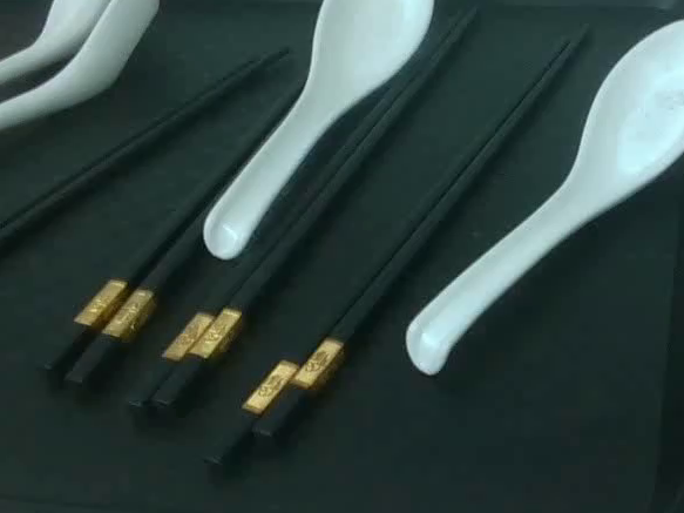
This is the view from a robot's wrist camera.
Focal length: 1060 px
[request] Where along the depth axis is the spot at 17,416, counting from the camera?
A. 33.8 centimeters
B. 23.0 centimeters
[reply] A
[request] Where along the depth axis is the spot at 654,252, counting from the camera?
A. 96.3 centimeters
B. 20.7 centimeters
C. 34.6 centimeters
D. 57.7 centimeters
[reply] C
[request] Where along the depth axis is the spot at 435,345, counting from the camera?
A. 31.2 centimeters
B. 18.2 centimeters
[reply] A
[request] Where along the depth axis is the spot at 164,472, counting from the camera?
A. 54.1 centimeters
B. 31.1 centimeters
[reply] B
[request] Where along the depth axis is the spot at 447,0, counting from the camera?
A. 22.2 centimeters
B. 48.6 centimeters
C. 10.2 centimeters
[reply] B
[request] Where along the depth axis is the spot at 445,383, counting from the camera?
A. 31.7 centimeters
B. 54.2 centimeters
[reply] A
